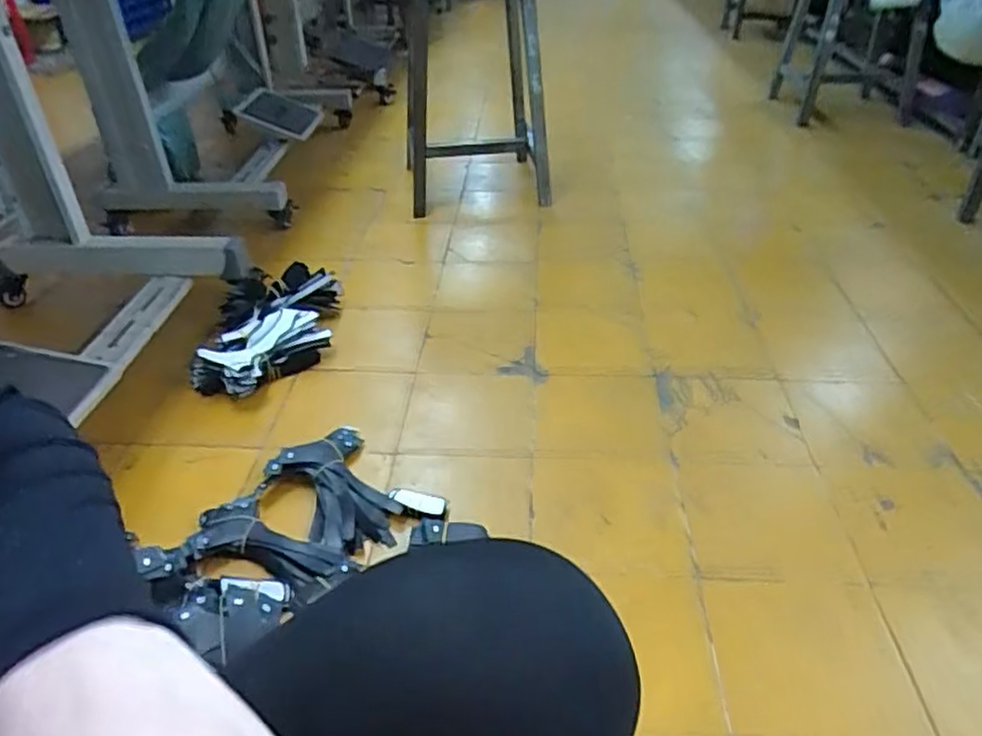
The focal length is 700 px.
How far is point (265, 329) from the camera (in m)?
1.141
